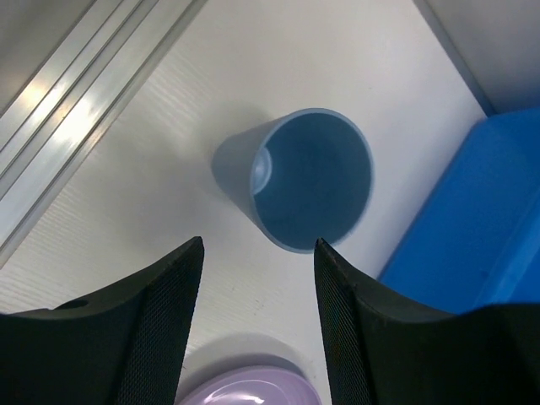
- From the camera's point of view, is the light-blue cup located at column 308, row 177 or the spot at column 496, row 32 farther away?
- The spot at column 496, row 32
- How far away from the viewer does the spot at column 461, row 205 sit?
- Roughly 36.5 centimeters
- Let me know the depth of the spot at column 204, row 231.
- Roughly 30.5 centimeters
